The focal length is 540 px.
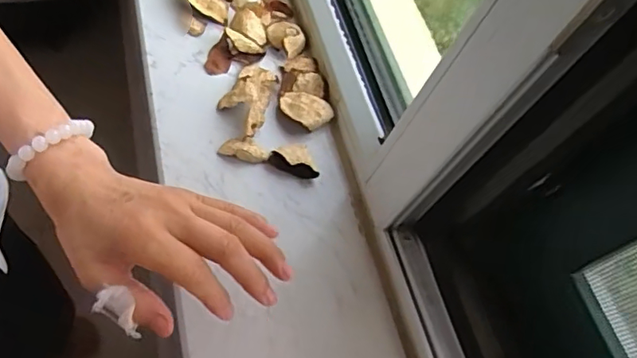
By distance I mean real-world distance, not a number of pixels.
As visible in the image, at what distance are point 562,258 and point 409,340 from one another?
0.11 m

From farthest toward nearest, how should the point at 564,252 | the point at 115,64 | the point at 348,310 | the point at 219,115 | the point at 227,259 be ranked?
1. the point at 115,64
2. the point at 219,115
3. the point at 348,310
4. the point at 564,252
5. the point at 227,259

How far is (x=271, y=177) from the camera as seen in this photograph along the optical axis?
441 millimetres

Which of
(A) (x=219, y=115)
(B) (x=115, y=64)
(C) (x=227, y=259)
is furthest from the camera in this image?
(B) (x=115, y=64)

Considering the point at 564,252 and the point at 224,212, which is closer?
the point at 224,212

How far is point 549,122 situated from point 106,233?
9.99 inches

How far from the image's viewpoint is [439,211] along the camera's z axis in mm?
404

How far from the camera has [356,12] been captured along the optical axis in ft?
1.64

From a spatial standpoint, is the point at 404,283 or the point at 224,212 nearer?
the point at 224,212

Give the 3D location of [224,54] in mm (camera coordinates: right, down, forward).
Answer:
(-88, -116, 493)

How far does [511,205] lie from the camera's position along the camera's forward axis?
36.8 cm

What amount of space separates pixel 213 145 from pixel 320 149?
0.09m

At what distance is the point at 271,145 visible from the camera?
17.57 inches

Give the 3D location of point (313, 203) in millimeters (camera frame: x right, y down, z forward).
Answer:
(-6, 19, 436)

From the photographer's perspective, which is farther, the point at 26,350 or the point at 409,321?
the point at 26,350

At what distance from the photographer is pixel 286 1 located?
1.777ft

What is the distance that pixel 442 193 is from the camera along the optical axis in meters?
0.39

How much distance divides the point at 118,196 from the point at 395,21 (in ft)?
1.43

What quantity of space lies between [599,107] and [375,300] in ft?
0.65

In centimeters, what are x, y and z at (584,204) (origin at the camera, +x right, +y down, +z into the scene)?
(15.1, 1.5, 34.4)

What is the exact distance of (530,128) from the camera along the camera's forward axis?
0.32 meters

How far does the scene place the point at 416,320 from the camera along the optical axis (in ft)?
1.33

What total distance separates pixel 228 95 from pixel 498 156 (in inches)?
8.67
